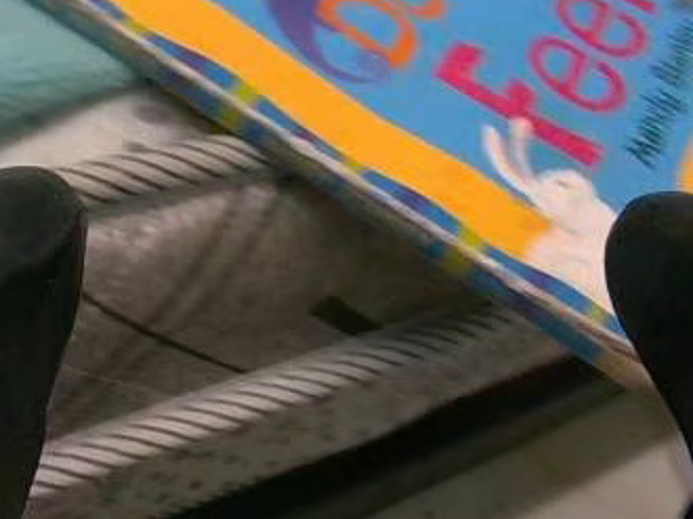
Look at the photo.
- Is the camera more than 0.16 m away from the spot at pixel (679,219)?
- no
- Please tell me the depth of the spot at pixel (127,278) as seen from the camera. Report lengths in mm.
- 185 mm
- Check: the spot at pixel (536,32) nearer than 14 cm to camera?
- no
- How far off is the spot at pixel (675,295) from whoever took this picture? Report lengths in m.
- 0.092 m
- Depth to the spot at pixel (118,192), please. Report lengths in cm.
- 18.0 cm
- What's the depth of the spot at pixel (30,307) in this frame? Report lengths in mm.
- 80 mm
